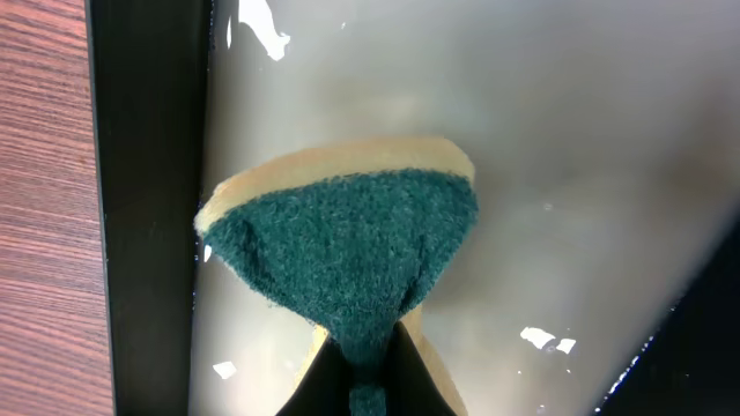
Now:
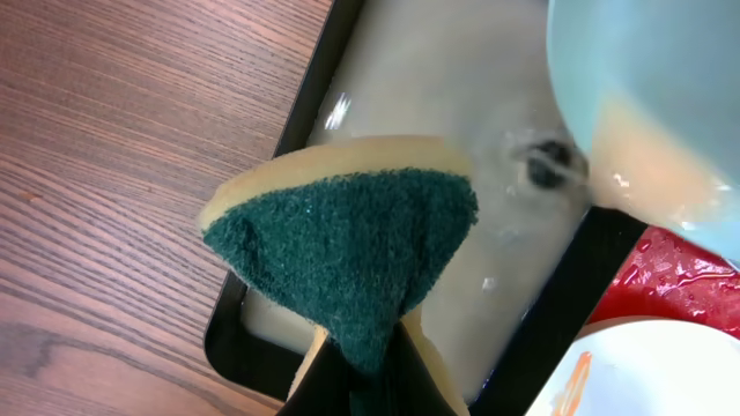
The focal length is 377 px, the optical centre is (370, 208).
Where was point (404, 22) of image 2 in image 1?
out of view
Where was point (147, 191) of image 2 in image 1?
[23, 292]
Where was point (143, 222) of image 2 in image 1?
[38, 328]
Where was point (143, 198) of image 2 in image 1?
[23, 300]
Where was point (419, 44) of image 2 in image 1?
out of view
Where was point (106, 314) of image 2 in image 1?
out of view
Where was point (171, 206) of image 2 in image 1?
[62, 306]
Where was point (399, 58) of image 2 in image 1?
[319, 30]
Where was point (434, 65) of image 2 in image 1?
[387, 30]
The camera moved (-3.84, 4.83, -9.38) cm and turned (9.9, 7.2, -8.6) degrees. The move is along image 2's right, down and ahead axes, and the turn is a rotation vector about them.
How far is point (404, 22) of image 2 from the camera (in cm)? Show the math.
Match in image 1: out of view, so can't triangulate
Estimated depth ~ 20.3 cm
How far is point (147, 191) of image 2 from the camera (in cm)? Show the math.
Match in image 1: (23, 292)
Lens distortion: small
Corrected for the turn = (23, 292) rotated by (-9.9, -7.2, 8.6) degrees = (-114, 313)
Parallax in x = -114 - 147 = -261 px
Pixels from centre = -114 - 370 = -484 px
Depth = (focal length * move right - pixels from centre * move ahead) / parallax = (377 * (-3.84) - (-484) * (-9.38)) / (-261) = (-1447.68 - 4539.92) / (-261) = -5987.6 / (-261) = 22.9 cm
